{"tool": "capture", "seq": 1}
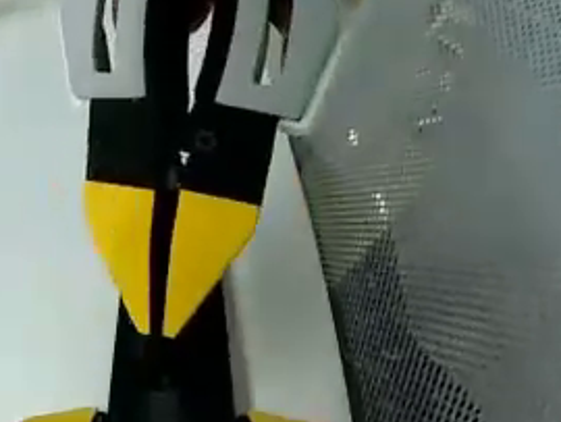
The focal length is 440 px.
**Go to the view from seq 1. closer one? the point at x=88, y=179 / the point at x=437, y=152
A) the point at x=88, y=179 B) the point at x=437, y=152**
A) the point at x=88, y=179

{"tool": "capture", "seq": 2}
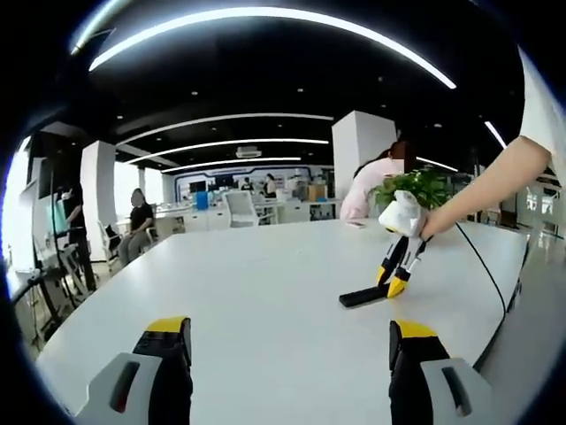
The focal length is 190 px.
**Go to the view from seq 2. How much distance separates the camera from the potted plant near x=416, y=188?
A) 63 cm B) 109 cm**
A) 63 cm

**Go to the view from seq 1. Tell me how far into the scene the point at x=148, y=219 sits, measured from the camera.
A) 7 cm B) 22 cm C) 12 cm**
C) 12 cm

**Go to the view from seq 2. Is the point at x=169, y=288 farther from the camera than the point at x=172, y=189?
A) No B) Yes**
A) No

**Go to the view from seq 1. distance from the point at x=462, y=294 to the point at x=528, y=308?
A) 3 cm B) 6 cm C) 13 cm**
A) 3 cm

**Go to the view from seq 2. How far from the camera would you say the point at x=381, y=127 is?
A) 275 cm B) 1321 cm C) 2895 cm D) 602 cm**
A) 275 cm

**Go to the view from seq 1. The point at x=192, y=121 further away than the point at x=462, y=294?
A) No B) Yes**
A) No

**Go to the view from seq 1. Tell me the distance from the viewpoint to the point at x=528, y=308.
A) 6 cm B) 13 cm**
B) 13 cm

